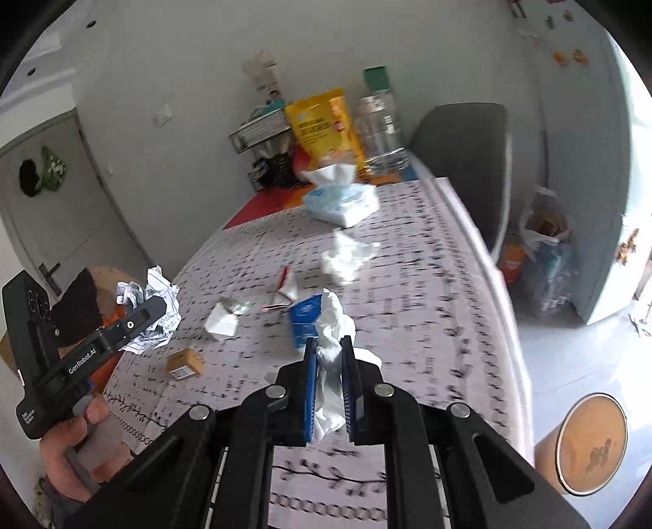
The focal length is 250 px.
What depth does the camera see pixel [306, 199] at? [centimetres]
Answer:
52.0 cm
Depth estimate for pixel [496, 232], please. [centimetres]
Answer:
64.9 cm
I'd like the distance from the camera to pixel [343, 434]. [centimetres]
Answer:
18.2 cm
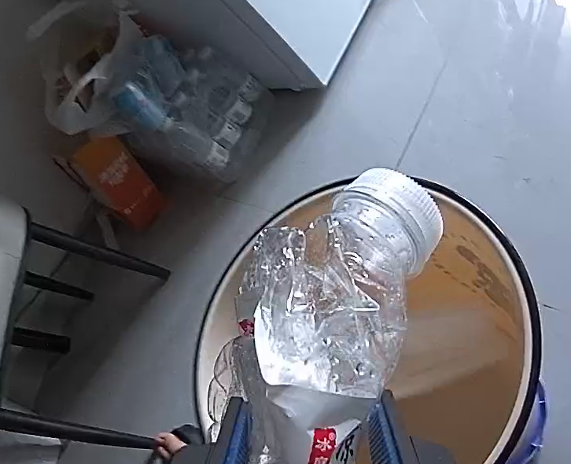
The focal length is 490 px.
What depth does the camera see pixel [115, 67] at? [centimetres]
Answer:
85.9 cm
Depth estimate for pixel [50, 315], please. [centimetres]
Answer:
126.9 cm
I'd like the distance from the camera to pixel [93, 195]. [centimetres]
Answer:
116.3 cm
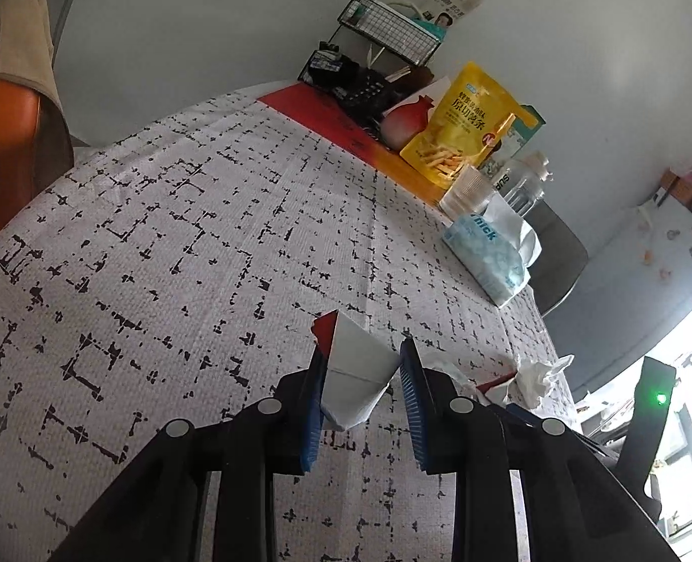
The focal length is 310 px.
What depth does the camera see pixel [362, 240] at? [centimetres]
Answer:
31.0 cm
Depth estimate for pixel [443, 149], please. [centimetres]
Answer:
60.3 cm
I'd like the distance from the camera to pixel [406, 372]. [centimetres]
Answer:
10.1 cm
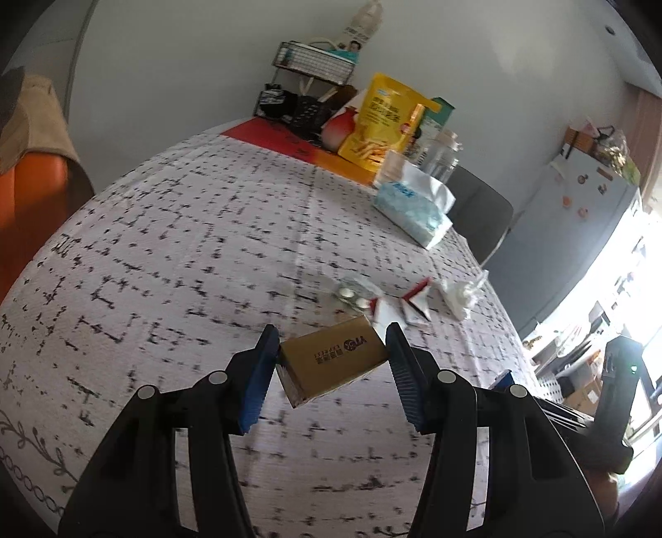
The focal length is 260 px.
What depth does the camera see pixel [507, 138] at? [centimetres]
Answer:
86.6 cm
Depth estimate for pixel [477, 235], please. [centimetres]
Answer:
82.3 cm
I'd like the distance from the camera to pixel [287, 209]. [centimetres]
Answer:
33.6 cm
